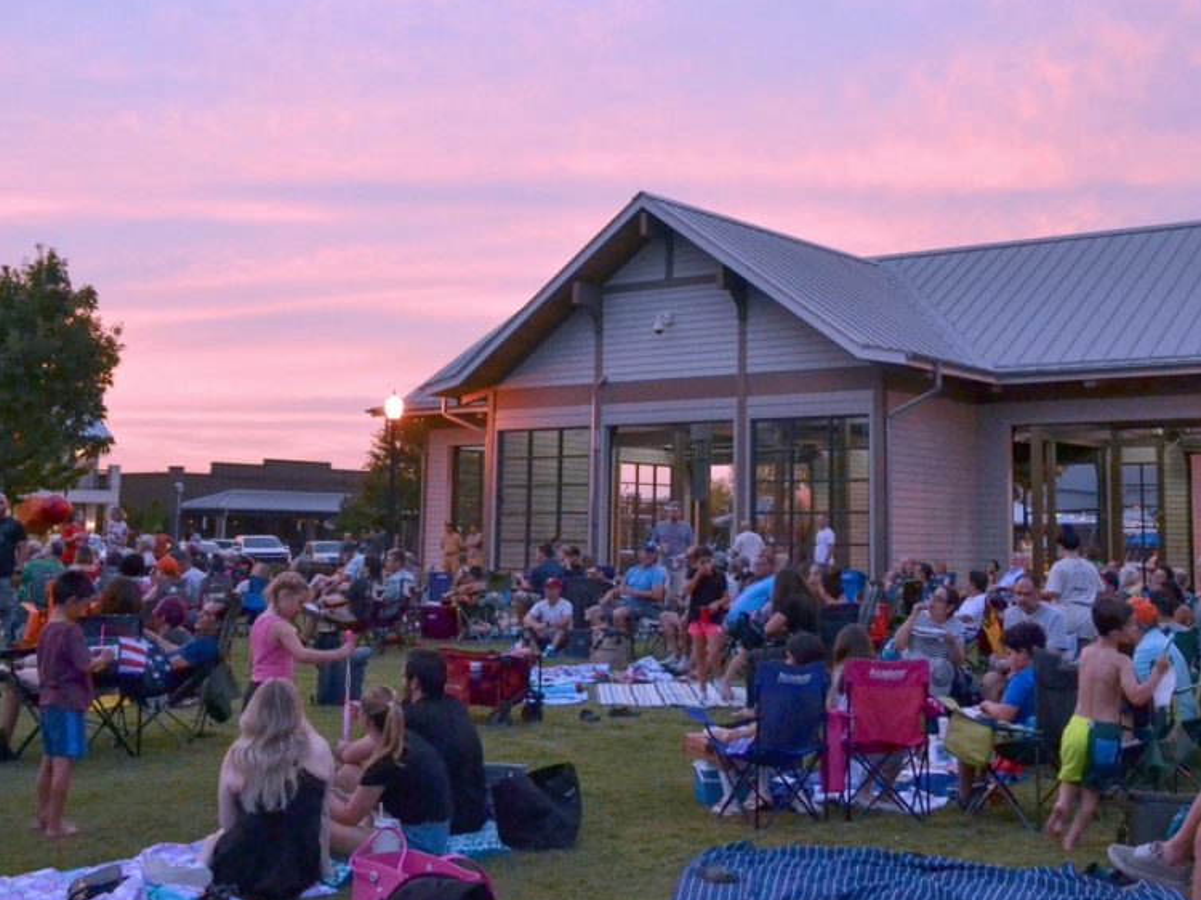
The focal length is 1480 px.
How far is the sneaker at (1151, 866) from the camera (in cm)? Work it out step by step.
Edge pixels: (1107, 850), (1186, 871)
True span across the line of sight ≈ 32.9 cm
Span in the image = sqrt((1186 - 1107)^2 + (871 - 850)^2) = 82 px
Depth = focal length * true span / span in the image = 1480 * 32.9 / 82 = 593.8 cm
